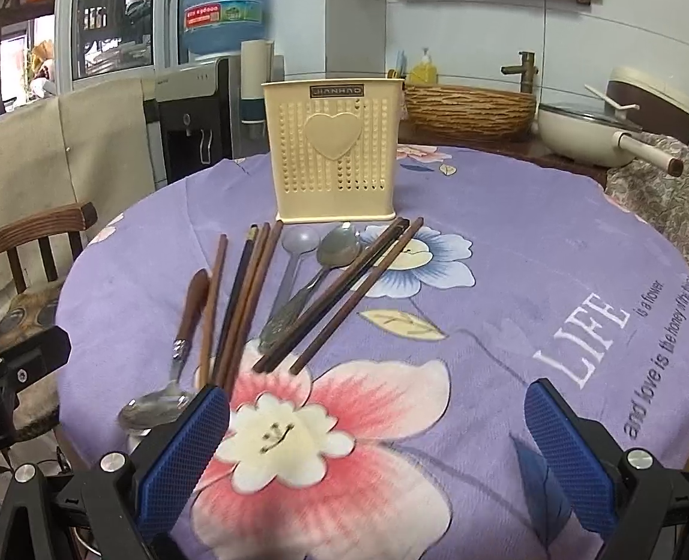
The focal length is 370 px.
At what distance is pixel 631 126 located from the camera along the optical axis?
60.5cm

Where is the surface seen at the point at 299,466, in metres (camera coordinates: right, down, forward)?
(-0.022, 0.084, 0.152)

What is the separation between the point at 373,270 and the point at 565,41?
1.197 metres

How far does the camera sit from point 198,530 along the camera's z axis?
5.18 inches

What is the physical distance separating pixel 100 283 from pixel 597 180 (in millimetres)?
920

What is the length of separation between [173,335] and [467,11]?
135.0cm

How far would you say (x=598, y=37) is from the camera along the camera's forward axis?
802 millimetres

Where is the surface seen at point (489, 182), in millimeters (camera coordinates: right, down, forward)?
(221, -151, 523)

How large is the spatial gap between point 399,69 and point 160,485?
141.3 cm

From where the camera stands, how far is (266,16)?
3.164ft

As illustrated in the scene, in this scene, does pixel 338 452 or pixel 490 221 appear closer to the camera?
pixel 338 452

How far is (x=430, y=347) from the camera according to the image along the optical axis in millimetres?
218

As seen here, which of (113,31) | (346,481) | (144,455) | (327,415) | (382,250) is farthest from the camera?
(113,31)

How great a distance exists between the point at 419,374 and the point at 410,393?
16mm

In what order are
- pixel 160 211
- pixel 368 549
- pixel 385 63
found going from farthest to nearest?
pixel 385 63, pixel 160 211, pixel 368 549

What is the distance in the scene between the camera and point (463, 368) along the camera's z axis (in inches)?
7.56

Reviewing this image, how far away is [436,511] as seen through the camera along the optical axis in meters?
0.127

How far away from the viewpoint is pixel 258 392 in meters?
0.195

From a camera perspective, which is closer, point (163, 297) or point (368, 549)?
point (368, 549)

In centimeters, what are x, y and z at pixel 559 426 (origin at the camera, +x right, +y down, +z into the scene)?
(5.6, 3.9, 8.0)

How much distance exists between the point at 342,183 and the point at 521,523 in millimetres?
345

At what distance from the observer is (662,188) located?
0.572 metres

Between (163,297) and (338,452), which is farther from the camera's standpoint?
(163,297)
